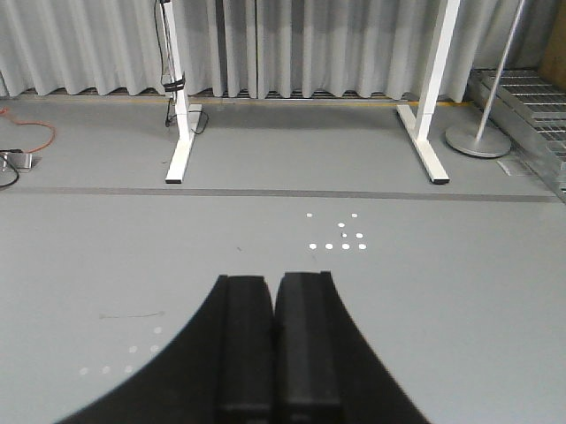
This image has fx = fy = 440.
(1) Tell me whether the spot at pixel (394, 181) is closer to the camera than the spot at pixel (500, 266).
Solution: no
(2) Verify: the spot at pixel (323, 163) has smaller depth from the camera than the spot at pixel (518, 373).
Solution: no
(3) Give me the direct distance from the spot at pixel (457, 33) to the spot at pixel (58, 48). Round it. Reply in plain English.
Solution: The spot at pixel (457, 33) and the spot at pixel (58, 48) sit about 1.9 meters from each other.
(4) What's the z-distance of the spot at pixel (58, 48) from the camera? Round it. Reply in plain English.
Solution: Relative to the camera, the spot at pixel (58, 48) sits at a depth of 2.2 meters.
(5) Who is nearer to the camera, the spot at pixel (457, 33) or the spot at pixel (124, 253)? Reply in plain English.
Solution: Looking at the spot at pixel (457, 33) and the spot at pixel (124, 253), what sits nearer the lens is the spot at pixel (124, 253).
